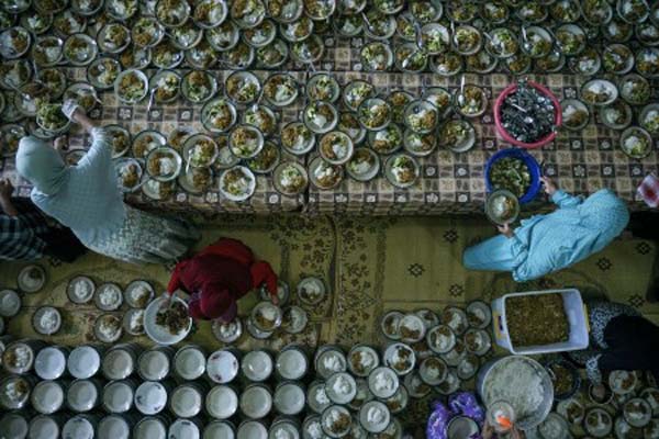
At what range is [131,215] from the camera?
3.38 meters

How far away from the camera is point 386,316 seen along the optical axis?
414cm

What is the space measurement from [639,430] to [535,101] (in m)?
2.48

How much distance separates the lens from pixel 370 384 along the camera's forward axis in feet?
12.2

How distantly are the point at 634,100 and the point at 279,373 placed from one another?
3.07m

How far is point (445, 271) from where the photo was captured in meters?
4.33

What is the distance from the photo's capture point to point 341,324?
421 cm

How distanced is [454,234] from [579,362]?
130cm

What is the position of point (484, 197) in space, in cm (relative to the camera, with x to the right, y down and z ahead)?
(100, -14, 355)

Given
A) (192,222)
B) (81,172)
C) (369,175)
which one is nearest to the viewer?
(81,172)

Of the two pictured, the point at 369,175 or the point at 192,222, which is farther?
the point at 192,222

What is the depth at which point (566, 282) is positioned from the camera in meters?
4.33

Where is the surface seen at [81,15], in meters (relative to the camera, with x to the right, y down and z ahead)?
(-1.72, -1.41, 3.82)

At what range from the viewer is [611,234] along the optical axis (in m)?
2.90

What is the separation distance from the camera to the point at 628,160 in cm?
364

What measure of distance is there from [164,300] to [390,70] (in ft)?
7.39

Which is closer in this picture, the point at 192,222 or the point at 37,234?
the point at 37,234

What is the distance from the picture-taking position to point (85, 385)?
376 centimetres

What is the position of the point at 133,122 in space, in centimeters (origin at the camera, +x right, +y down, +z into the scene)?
(-130, -64, 365)

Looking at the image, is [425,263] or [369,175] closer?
[369,175]

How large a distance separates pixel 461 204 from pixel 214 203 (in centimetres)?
160

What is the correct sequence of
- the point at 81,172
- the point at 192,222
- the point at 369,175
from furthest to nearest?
the point at 192,222, the point at 369,175, the point at 81,172

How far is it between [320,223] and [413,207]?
0.94 m
